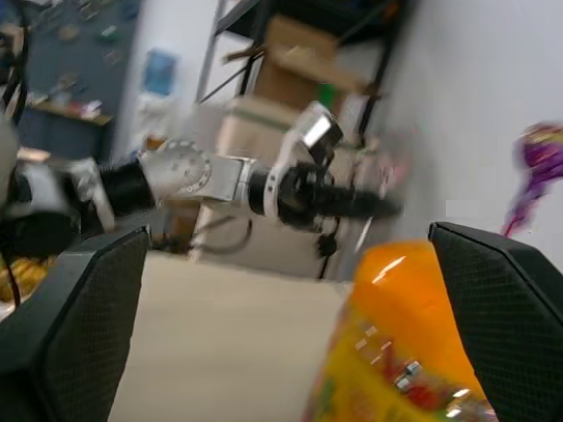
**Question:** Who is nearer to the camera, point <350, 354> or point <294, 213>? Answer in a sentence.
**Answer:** Between point <350, 354> and point <294, 213>, the one that comes first in depth is point <350, 354>.

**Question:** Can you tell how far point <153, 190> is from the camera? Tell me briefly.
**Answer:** Point <153, 190> has a depth from the camera of 40.5 centimetres.

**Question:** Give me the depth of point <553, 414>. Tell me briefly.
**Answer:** Judging by eye, point <553, 414> is 6.3 centimetres from the camera.

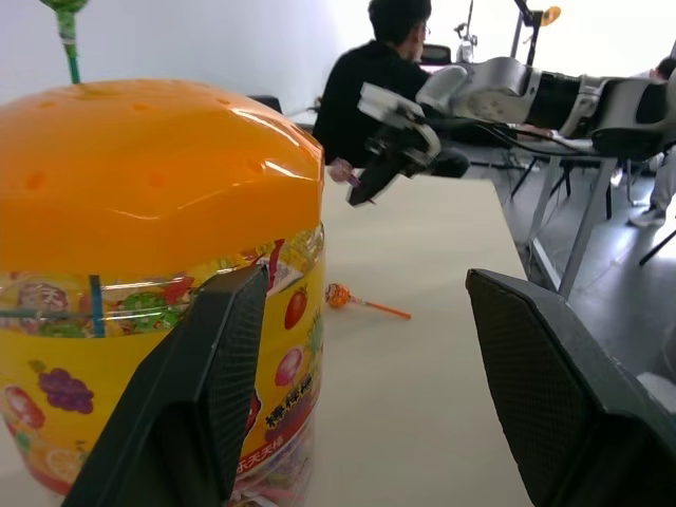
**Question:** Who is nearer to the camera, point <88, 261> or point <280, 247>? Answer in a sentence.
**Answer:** Between point <88, 261> and point <280, 247>, the one that comes first in depth is point <88, 261>.

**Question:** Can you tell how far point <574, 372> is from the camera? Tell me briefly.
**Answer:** Point <574, 372> has a depth from the camera of 6.1 centimetres.

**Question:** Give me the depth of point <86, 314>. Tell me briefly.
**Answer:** Judging by eye, point <86, 314> is 11.1 centimetres from the camera.

